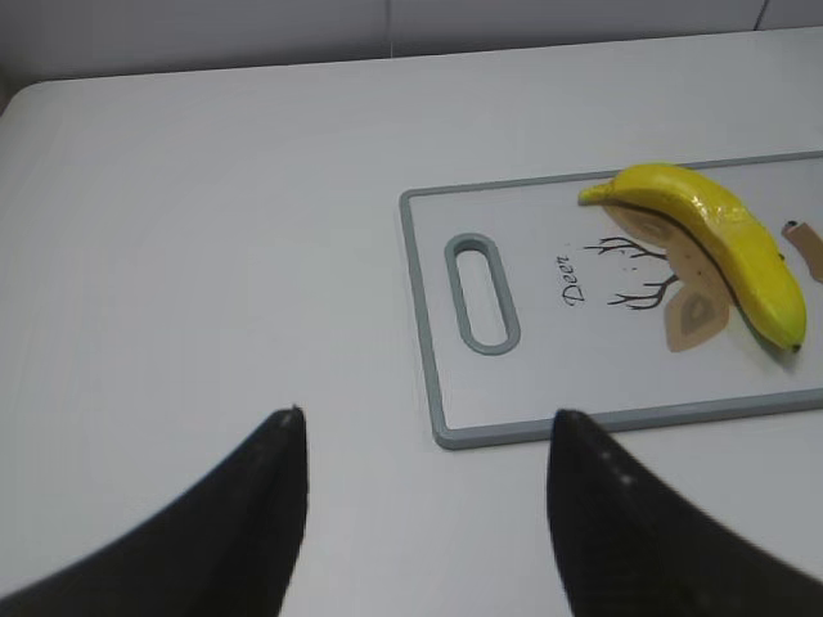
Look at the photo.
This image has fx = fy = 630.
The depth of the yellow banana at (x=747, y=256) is 41.9 cm.
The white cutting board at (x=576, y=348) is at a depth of 40.9 cm.
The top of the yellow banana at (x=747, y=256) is 3.6 cm above the table.
